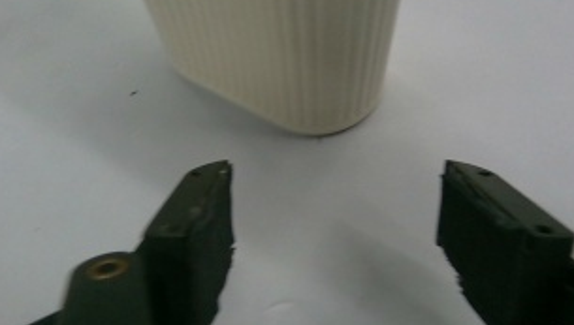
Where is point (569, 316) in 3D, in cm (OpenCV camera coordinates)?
(4.7, 2.6, 6.6)

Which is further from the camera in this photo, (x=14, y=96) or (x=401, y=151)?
(x=14, y=96)

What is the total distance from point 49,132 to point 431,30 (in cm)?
16.8

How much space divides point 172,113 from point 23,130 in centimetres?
6.2

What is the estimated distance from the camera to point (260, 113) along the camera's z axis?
161 millimetres

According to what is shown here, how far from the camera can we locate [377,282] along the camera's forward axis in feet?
0.423

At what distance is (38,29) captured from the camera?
0.202 m

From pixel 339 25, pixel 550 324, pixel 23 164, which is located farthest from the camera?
pixel 23 164

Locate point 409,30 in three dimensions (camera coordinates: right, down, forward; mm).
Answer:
(54, -59, 180)

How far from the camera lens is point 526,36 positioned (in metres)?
0.173

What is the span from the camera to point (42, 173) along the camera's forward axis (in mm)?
160

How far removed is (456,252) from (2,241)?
0.495 feet

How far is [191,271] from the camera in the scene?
6.9 centimetres

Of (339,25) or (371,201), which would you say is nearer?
(339,25)

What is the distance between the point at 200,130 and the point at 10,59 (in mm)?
104

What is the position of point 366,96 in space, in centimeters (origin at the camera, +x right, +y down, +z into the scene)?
(2.8, -2.4, 14.6)

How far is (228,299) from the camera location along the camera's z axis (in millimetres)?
131

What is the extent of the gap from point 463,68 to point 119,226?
0.148 m

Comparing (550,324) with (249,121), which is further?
(249,121)

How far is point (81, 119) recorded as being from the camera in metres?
0.172

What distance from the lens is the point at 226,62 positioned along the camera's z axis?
14.7cm

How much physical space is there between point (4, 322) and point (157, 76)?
106mm

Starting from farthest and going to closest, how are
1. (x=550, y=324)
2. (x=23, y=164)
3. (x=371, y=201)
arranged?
(x=23, y=164), (x=371, y=201), (x=550, y=324)
